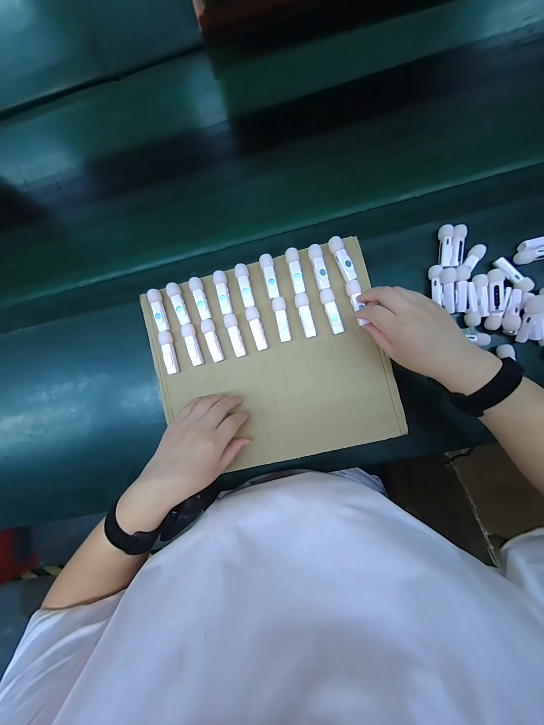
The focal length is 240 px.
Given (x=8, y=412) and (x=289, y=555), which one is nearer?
(x=289, y=555)

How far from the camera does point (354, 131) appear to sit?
1.422ft

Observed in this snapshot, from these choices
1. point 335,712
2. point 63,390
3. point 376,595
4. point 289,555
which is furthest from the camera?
point 63,390

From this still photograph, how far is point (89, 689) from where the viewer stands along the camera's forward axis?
16.4 centimetres

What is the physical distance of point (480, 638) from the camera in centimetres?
15.9

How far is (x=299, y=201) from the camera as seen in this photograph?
41.7cm

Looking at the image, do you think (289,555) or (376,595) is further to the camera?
(289,555)

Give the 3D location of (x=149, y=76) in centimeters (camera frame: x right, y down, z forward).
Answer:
(-24.1, -56.1, 47.4)

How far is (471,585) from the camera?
0.193 metres

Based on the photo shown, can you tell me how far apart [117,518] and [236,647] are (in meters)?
0.188

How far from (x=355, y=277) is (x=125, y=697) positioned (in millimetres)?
442

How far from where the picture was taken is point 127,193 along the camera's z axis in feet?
1.576

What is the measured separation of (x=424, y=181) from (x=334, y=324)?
0.290 meters

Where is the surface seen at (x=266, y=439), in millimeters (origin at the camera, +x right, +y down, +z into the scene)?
(-8, 116, 362)

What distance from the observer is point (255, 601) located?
0.194 metres

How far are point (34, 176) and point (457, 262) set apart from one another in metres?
0.782

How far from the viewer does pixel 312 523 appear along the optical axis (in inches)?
9.81

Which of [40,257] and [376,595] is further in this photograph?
[40,257]

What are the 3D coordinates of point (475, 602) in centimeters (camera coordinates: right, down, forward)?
(15.0, 17.7, 17.9)

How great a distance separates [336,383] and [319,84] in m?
0.523

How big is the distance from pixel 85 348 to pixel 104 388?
0.265 feet

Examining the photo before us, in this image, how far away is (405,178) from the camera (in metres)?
0.397

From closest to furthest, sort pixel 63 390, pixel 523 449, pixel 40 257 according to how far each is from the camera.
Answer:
pixel 523 449
pixel 63 390
pixel 40 257
